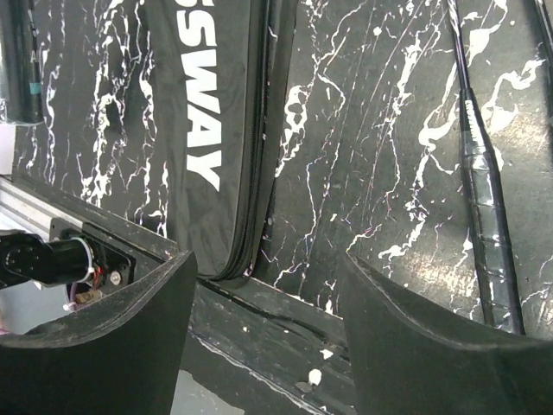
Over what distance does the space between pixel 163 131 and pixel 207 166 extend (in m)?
0.085

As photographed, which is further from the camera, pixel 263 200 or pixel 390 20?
pixel 263 200

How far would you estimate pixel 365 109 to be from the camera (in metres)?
0.330

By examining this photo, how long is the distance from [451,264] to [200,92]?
0.308 meters

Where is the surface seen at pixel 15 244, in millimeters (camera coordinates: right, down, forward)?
(-316, 44, 441)

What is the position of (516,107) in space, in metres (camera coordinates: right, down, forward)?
(0.175, -0.073, 0.273)

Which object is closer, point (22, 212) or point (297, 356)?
point (297, 356)

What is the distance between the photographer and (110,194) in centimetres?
51.7

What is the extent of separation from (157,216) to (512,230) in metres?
0.378

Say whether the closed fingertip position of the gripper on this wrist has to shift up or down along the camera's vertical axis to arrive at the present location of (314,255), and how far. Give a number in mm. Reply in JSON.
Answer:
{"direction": "down", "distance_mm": 25}

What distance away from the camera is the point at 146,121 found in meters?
0.471

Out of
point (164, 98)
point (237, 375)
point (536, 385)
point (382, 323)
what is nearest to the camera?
point (536, 385)

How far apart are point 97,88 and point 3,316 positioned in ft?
1.676

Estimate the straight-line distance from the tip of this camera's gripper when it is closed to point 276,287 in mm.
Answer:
245

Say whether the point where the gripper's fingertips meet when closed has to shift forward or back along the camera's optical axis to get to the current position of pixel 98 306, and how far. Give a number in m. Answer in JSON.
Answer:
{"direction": "back", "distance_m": 0.062}

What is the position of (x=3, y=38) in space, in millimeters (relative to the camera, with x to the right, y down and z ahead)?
(-287, -177, 384)

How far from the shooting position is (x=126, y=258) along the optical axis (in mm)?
500

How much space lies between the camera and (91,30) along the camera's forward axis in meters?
0.518

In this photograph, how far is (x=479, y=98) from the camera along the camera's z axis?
28.5 centimetres

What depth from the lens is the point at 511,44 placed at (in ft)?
0.894

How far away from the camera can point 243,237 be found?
0.386 m

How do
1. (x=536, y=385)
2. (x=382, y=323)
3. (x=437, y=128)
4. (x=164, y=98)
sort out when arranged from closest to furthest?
(x=536, y=385)
(x=382, y=323)
(x=437, y=128)
(x=164, y=98)

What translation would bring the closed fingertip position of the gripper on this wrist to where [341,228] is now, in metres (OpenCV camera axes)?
(0.064, -0.002, 0.198)

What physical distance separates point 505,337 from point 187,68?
420 millimetres

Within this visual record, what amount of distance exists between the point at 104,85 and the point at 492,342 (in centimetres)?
55.9

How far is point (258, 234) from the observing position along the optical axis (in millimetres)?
388
